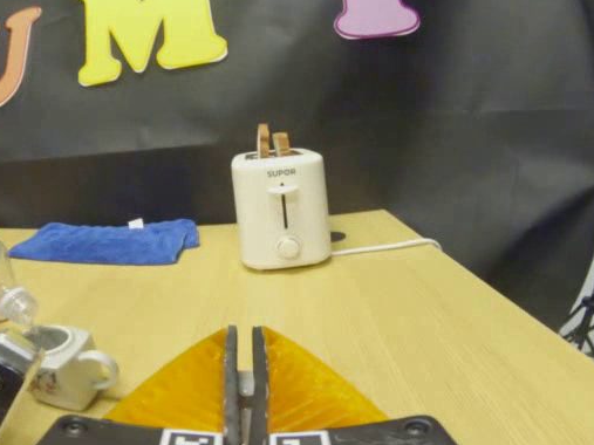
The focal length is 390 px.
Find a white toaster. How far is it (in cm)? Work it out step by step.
Position in the image: (275, 182)
Edge pixels: (235, 213), (327, 203)
Apparent span = sqrt((327 - 235)**2 + (213 - 203)**2) = 93 px
Physical span ~ 12.4 cm
Depth = focal length * physical span / apparent span = 390 * 12.4 / 93 = 52.0 cm
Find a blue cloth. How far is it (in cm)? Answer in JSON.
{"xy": [99, 246], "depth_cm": 65.1}
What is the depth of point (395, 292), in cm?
39.3
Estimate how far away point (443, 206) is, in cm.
69.3
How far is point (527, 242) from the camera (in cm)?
61.7
